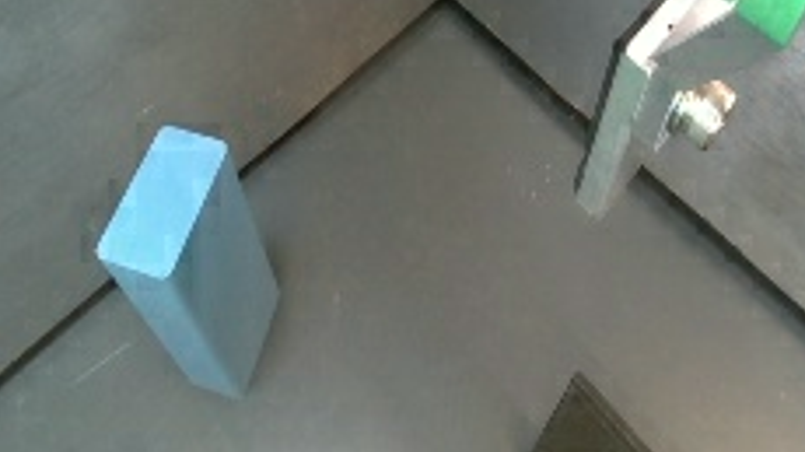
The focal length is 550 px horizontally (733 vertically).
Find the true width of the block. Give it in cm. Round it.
6 centimeters.
